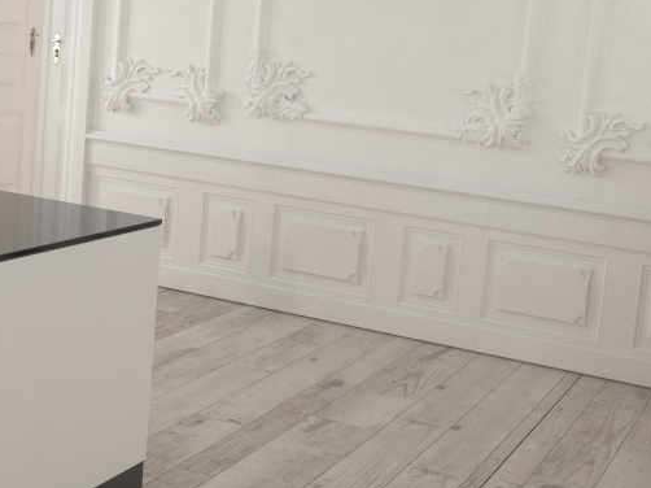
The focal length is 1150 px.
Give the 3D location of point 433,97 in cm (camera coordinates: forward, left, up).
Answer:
(557, -53, 71)

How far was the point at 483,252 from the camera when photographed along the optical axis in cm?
556

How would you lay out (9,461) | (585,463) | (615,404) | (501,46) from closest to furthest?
(9,461), (585,463), (615,404), (501,46)

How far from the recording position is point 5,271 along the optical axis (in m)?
2.94

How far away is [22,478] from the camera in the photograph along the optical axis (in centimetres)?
316

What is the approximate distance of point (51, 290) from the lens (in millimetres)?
3129

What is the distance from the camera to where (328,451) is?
4219 millimetres

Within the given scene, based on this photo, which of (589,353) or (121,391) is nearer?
(121,391)

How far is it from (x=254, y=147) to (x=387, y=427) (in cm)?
204

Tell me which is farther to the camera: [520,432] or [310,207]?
[310,207]

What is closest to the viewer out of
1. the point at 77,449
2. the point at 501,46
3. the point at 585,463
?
the point at 77,449

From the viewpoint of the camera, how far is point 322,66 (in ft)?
19.0

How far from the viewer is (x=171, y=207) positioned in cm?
629

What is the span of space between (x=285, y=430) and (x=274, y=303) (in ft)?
5.69

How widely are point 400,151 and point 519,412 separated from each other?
150 centimetres

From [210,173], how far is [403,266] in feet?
3.88

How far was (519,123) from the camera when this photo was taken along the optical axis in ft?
17.6

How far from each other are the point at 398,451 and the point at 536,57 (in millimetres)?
2058

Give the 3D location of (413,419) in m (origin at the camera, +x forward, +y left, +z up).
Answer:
(4.62, -0.35, -0.70)

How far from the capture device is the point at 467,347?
5.65 m

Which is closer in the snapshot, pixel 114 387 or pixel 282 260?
pixel 114 387

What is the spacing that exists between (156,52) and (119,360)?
3054mm

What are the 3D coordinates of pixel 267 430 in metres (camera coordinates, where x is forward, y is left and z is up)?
(4.37, 0.22, -0.70)
